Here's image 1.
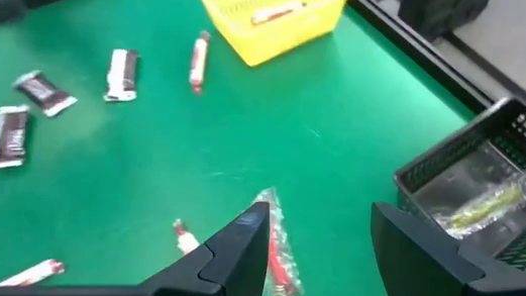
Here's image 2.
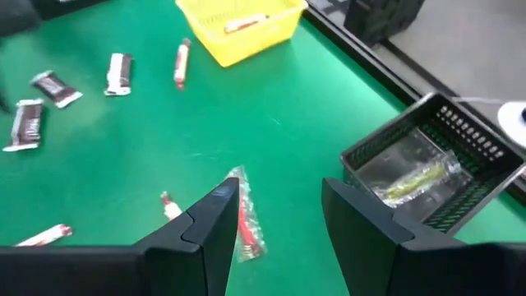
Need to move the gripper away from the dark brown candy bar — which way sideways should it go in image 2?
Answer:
Right.
